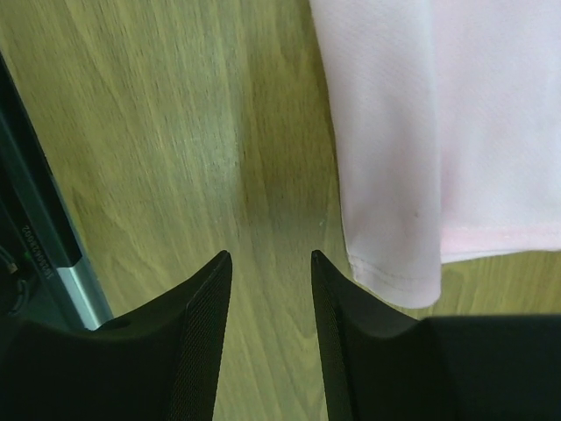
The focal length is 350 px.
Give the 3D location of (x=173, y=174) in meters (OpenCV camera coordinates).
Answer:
(-0.049, -0.017, 0.154)

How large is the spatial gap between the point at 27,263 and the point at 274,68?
0.158m

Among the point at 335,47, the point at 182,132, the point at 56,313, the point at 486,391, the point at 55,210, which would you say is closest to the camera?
the point at 486,391

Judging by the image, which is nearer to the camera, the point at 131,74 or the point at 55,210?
the point at 131,74

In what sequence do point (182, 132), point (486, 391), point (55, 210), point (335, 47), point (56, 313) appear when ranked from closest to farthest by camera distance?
point (486, 391) < point (335, 47) < point (182, 132) < point (55, 210) < point (56, 313)

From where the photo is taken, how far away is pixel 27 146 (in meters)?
0.151

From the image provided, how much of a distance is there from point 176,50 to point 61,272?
13.7cm

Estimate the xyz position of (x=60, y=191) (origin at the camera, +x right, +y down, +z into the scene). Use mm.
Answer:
(-105, -10, 161)

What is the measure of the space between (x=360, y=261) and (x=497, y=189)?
0.067m

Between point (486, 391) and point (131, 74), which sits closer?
point (486, 391)

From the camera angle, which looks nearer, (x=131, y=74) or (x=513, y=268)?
(x=131, y=74)

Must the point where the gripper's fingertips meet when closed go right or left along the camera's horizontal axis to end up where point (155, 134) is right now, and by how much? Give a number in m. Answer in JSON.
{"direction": "left", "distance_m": 0.048}

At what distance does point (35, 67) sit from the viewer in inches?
5.24

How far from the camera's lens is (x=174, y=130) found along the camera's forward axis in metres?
0.143

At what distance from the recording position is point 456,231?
16.0 cm

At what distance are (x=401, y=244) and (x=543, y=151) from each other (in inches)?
2.71

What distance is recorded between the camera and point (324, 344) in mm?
101

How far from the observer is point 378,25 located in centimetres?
11.5

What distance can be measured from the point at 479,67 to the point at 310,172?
7.4 centimetres

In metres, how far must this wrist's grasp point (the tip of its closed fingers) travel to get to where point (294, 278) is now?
0.038

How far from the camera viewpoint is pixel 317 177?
15.2 cm

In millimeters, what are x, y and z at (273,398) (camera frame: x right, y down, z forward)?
(-7, 130, 239)

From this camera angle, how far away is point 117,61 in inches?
5.14

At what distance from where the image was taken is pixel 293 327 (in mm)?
201

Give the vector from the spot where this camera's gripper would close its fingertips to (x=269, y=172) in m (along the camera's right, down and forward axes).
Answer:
(0.000, -0.037, 0.002)

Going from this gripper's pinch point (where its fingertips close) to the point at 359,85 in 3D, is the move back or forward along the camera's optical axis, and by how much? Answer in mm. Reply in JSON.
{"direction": "back", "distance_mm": 25}

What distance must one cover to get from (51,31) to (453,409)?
0.163m
